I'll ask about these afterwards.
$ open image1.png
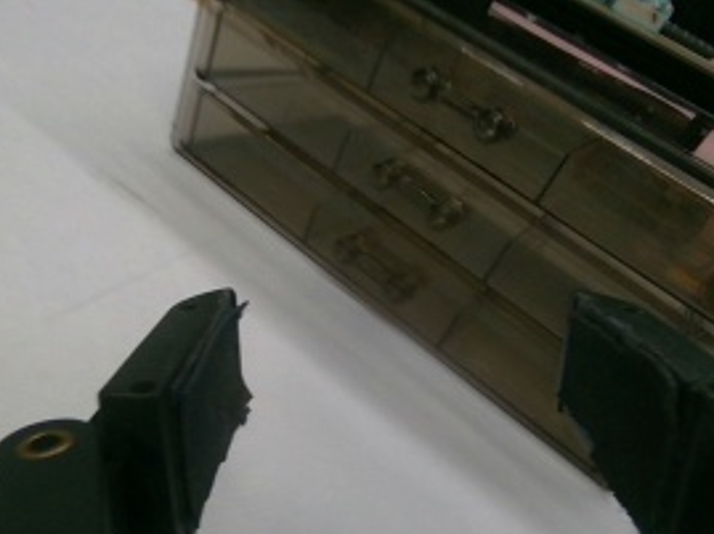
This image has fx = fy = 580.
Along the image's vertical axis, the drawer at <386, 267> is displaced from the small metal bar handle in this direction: down.
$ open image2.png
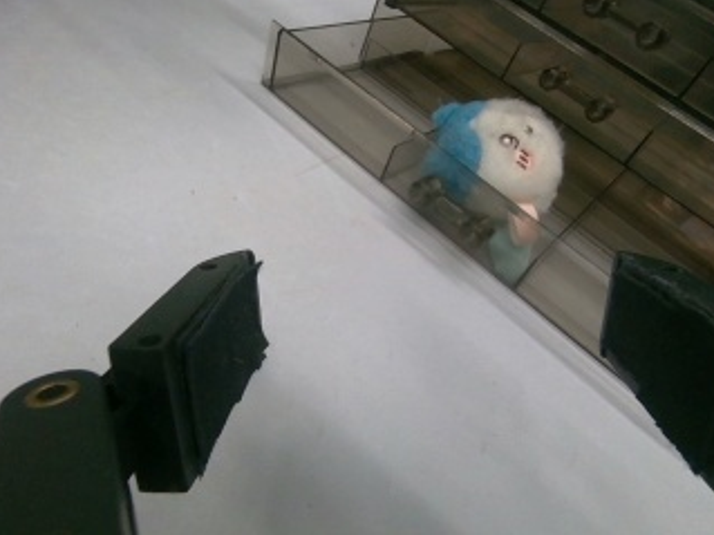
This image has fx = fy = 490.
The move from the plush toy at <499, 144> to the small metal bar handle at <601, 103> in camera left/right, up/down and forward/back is 50 millimeters right, 24 millimeters up and 23 millimeters forward.
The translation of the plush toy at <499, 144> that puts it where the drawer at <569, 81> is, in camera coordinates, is 37 millimeters right, 35 millimeters up and 27 millimeters forward.
